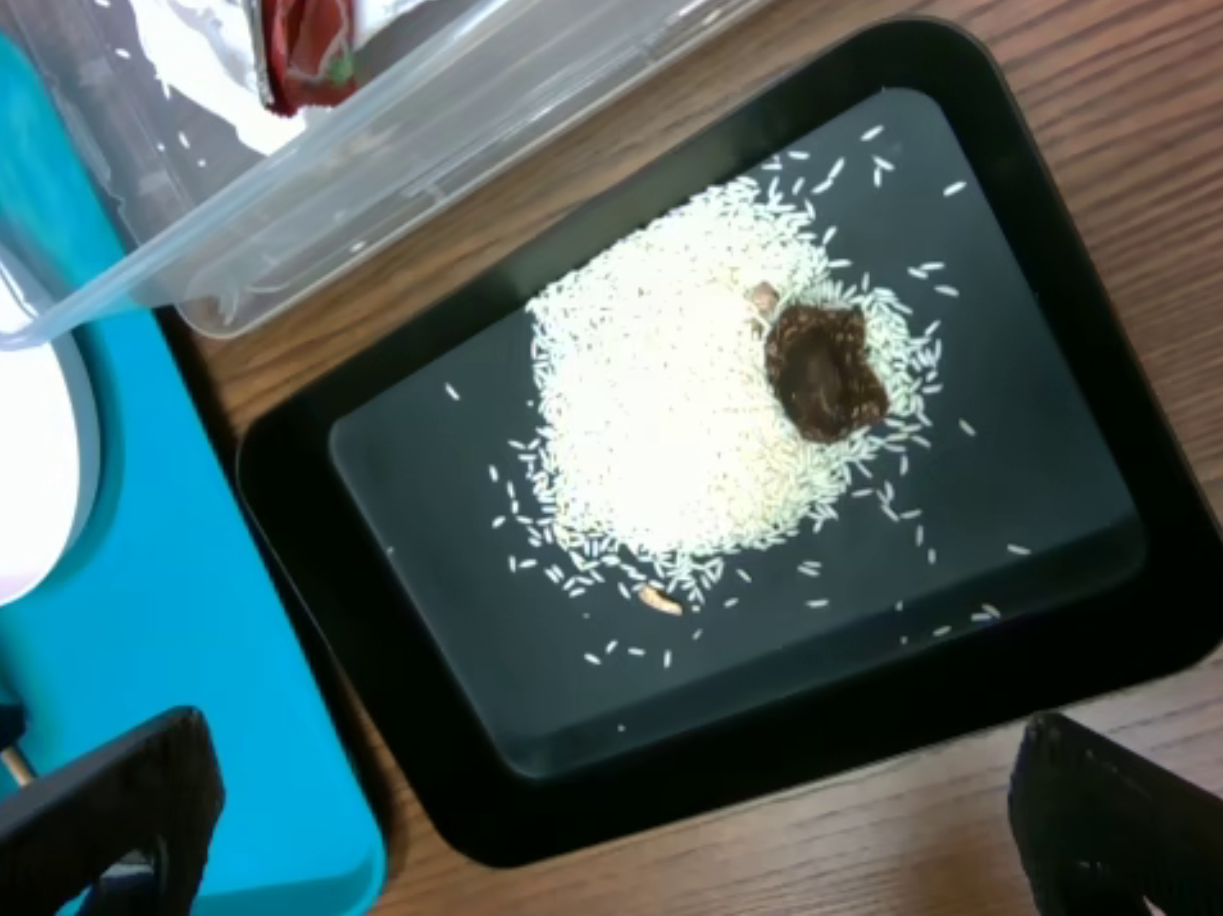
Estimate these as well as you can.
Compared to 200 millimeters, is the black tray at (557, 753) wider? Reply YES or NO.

YES

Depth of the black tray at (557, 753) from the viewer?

332 millimeters

